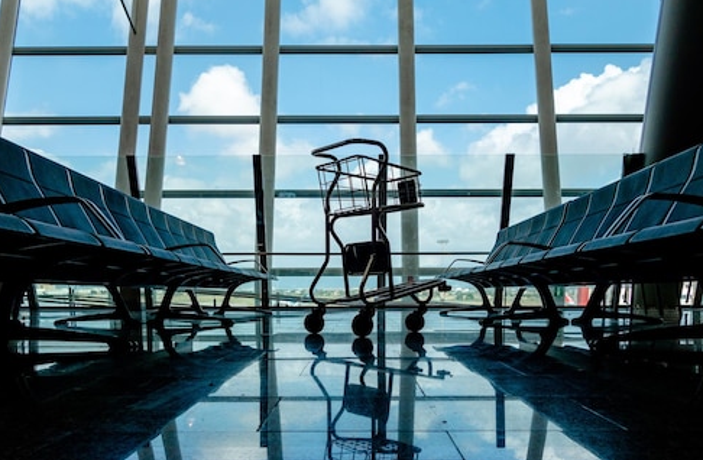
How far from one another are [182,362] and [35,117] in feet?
26.1

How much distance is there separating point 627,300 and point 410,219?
9.11 feet

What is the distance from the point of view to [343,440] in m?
1.15

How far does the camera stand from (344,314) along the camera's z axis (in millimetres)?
7334

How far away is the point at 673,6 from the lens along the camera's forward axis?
510 centimetres

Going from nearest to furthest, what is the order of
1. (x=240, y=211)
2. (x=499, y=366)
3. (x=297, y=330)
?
(x=499, y=366), (x=297, y=330), (x=240, y=211)

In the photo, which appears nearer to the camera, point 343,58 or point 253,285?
point 253,285

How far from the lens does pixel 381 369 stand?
215 cm

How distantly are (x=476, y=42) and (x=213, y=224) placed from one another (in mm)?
5236

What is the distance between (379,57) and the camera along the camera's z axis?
360 inches

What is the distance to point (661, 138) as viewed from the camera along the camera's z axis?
5355 mm

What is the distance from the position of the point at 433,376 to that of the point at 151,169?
539 cm

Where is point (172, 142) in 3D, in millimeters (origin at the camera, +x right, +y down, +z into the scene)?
(-2852, -1397, 9072)

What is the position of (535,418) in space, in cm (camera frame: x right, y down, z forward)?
(43, 44, 135)

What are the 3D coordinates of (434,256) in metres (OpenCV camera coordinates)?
(1.02, 0.33, 7.06)

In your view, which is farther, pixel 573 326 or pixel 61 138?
pixel 61 138

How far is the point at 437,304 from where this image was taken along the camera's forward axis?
290 inches

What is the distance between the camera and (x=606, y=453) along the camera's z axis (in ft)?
3.49

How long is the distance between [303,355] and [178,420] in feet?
4.37

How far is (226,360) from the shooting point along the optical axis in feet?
7.82

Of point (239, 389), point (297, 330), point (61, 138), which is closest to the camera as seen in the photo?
point (239, 389)

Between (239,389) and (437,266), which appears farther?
(437,266)

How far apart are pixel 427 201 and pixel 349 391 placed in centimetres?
569
